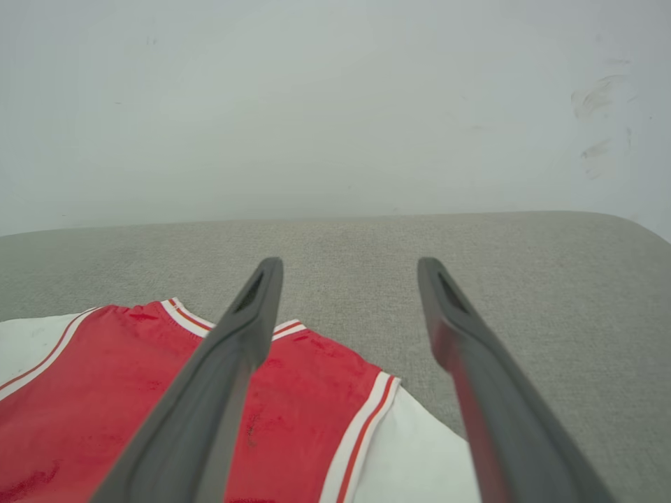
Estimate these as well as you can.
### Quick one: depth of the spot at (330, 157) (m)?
0.642

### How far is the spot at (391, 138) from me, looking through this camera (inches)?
24.0

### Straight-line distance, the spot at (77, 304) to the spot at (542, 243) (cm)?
53.4

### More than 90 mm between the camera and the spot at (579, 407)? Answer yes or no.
yes

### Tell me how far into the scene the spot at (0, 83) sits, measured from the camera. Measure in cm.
63.6

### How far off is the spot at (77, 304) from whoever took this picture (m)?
0.374

